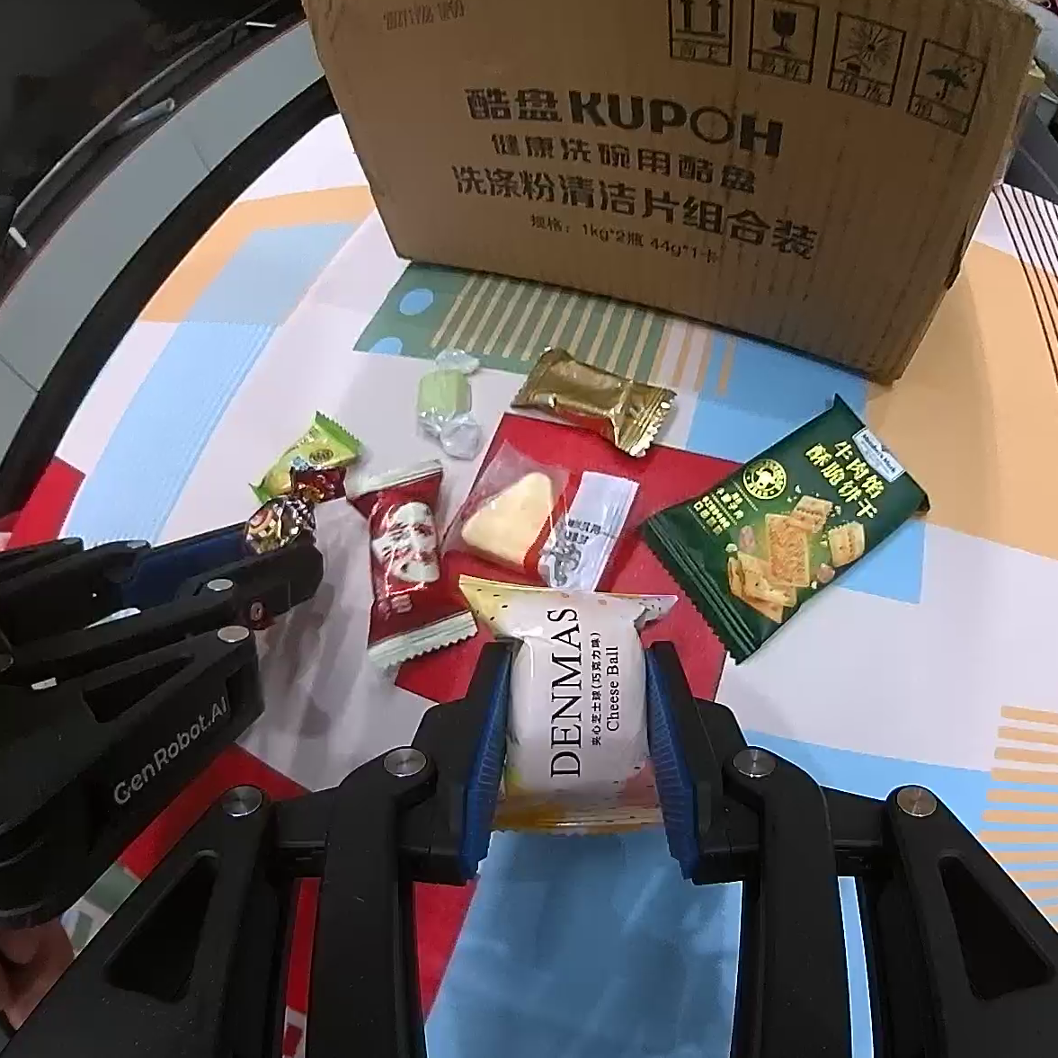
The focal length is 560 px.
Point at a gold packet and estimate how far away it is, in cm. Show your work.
Position in the image: (626, 411)
Endpoints: (582, 427), (605, 371)
Apparent size = √((605 − 582)² + (427 − 371)²) = 61 px
Real size ≈ 2.2 cm
Distance from the camera = focal length × real size / apparent size = 560 × 2.2 / 61 = 20.2 cm
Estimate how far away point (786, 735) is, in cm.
14.6
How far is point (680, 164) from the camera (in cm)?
14.3
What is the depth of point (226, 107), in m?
0.86
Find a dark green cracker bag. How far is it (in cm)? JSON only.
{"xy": [795, 516], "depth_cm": 16.3}
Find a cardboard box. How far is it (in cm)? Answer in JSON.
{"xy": [746, 127], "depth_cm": 12.2}
